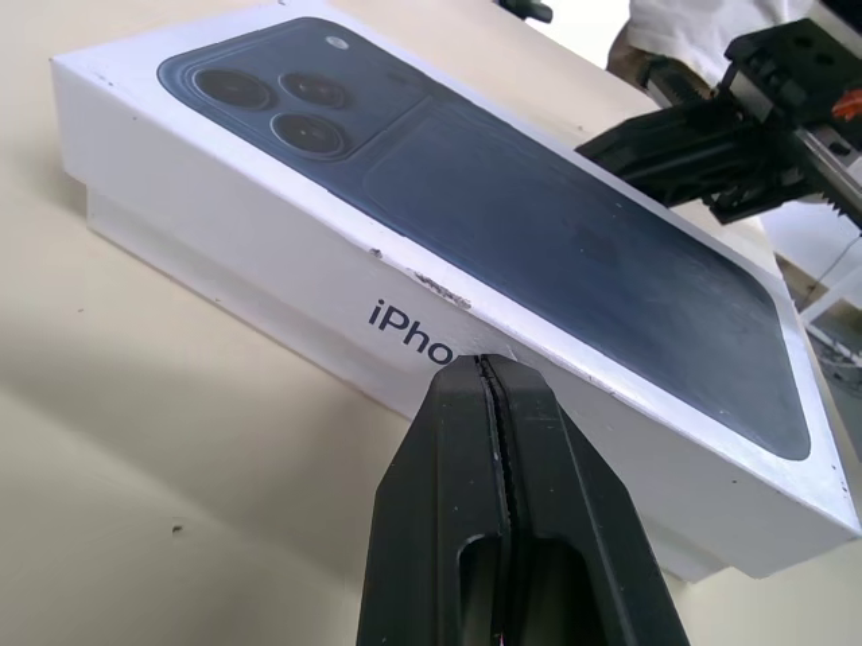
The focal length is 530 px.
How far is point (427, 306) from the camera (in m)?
0.098
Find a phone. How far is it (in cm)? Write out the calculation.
Position in the image: (396, 144)
Edge pixels: (224, 41), (793, 383)
Span in pixels = √((793 − 224)² + (383 − 41)²) = 664 px
Actual span ≈ 16.2 cm
Depth = focal length × actual span ÷ span in pixels = 530 × 16.2 ÷ 664 = 12.9 cm
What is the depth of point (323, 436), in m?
0.119
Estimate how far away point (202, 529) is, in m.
0.094
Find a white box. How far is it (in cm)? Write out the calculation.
Position in the image: (198, 195)
Edge pixels: (96, 47), (850, 499)
Span in pixels = √((850 − 96)² + (499 − 47)²) = 879 px
Actual span ≈ 17.4 cm
Depth = focal length × actual span ÷ span in pixels = 530 × 17.4 ÷ 879 = 10.5 cm
